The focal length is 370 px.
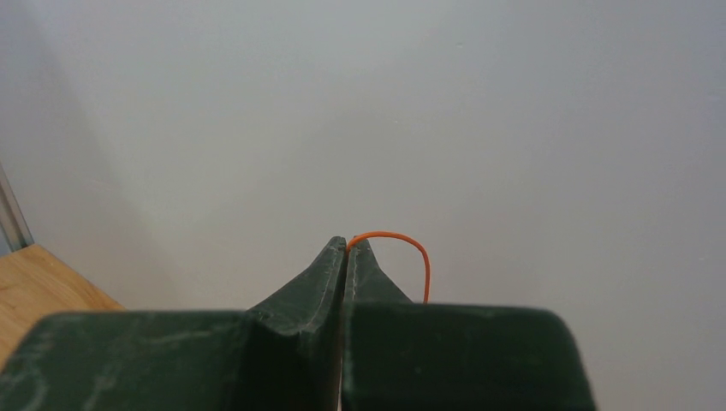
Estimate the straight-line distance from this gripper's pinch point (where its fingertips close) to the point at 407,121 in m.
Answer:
0.10

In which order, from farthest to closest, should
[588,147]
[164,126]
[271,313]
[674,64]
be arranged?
[164,126] → [588,147] → [674,64] → [271,313]

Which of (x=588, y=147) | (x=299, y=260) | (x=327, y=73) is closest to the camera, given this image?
(x=588, y=147)

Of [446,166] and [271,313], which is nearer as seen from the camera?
[271,313]

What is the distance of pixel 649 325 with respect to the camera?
19.4cm

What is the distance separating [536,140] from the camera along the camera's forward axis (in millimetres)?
190

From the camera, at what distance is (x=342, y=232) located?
0.28 metres

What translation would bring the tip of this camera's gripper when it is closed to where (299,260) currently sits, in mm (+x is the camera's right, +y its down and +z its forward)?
(-47, 32, 173)

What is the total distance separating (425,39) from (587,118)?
9.1 cm

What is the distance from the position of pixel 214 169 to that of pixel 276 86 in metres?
0.12

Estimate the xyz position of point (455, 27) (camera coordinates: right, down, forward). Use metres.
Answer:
(0.050, -0.091, 0.189)

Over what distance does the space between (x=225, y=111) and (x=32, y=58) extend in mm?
322

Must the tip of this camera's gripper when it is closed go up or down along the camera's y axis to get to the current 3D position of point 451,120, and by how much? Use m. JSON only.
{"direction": "up", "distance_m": 0.065}

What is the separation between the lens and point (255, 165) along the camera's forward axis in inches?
12.00

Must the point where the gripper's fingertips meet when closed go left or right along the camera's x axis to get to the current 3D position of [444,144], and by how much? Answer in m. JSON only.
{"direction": "right", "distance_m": 0.056}

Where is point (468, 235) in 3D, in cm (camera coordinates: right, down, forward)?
(6.9, 2.0, 23.0)

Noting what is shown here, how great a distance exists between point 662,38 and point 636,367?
0.569 ft

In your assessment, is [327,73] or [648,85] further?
[327,73]

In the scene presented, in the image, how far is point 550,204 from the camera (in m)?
0.20

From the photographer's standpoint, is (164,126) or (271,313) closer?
(271,313)

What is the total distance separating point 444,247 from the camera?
241mm

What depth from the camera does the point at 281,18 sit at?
240 millimetres

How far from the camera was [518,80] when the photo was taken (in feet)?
0.60

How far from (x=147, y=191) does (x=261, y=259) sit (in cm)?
17.2

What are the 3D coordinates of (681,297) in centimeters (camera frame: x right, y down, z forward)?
(16.1, 4.7, 18.2)

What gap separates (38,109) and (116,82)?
0.21 m

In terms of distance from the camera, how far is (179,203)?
38.6cm
